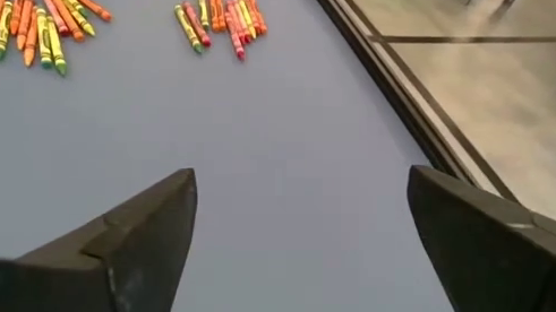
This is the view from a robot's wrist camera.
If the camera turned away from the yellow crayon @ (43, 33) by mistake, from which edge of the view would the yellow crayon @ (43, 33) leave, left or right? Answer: left
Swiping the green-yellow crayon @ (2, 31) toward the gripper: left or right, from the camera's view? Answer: right
